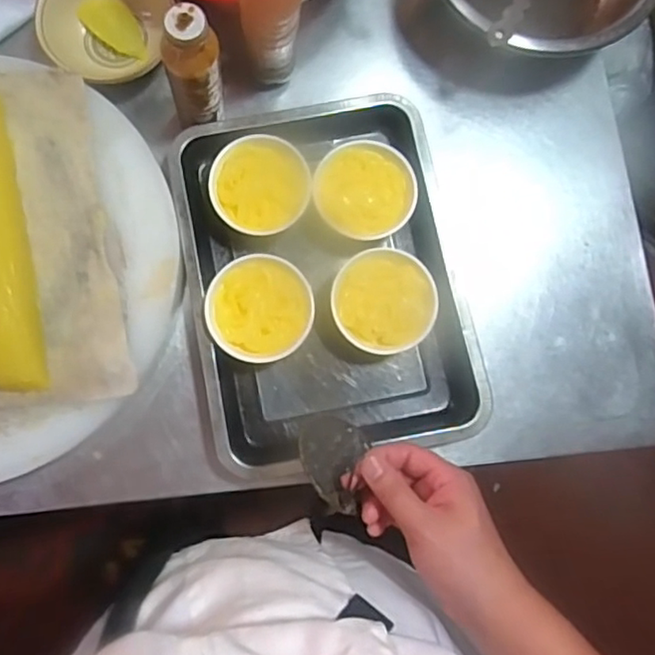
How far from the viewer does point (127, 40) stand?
2.222 ft

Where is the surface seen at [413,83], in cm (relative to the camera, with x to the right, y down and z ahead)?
(10.8, -30.9, 73.9)

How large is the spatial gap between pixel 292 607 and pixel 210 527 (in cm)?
102.7

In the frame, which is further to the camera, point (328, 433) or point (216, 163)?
point (216, 163)

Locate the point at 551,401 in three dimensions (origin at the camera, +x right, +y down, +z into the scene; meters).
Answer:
(0.254, 0.081, 0.728)

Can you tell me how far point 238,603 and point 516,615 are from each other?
7.43 inches

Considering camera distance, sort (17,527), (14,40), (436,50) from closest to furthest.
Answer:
(14,40) < (436,50) < (17,527)

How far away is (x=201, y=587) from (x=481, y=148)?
1.862 ft

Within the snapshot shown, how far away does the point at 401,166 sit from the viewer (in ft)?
2.196

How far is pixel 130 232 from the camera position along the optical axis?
0.614 m

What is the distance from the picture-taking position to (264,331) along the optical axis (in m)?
0.642

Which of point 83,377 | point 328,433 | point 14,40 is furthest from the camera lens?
point 14,40

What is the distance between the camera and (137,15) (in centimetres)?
66.7

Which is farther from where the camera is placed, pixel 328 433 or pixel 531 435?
pixel 531 435

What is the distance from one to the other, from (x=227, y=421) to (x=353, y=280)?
0.669 ft

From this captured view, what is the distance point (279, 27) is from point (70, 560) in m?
1.292

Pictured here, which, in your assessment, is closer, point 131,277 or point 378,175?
point 131,277

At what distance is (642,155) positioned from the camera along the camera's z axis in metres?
1.425

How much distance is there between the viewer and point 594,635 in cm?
170.5

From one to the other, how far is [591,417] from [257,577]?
17.73 inches

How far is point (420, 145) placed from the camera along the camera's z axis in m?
0.676

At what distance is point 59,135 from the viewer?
613mm

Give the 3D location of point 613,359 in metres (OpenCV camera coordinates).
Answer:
(0.330, 0.034, 0.741)
